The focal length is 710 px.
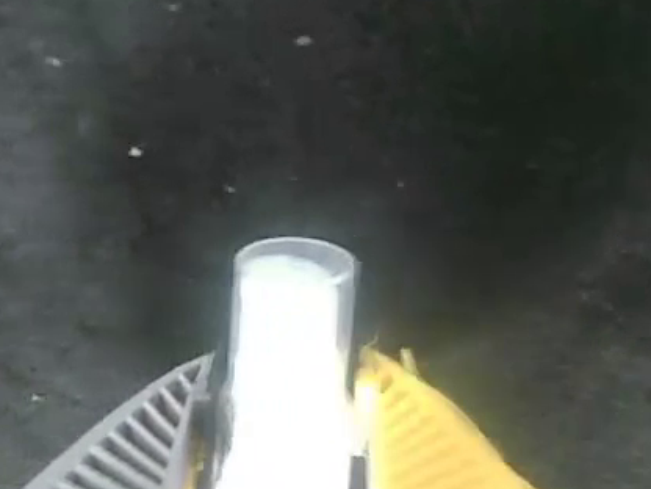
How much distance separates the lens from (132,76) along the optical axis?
10.5 cm

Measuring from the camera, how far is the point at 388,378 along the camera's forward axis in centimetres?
11.7

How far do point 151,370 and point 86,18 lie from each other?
0.195 ft

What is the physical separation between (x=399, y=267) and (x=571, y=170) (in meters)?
0.032

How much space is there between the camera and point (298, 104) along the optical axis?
0.109m

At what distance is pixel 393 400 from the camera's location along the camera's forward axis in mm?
113

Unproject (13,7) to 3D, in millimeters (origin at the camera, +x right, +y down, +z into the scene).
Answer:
(-43, -33, 100)

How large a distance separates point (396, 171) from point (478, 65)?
2.0 cm

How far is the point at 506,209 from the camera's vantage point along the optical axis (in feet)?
0.390

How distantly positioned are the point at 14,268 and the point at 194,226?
0.099ft

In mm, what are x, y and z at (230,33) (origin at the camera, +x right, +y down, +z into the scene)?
(-14, -30, 105)

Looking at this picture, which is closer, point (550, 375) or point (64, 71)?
point (64, 71)

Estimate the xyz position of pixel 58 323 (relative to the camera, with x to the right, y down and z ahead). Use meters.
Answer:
(-0.046, 0.013, 0.120)

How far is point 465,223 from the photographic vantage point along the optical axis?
11.9 centimetres

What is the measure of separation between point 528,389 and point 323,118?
2.56 inches

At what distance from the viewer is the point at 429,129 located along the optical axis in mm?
113

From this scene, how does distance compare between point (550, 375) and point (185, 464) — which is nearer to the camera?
point (185, 464)

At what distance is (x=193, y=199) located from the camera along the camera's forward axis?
0.114 metres

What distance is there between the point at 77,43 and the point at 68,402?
0.206 feet

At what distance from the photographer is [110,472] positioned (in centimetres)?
9.7

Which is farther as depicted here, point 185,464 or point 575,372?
point 575,372
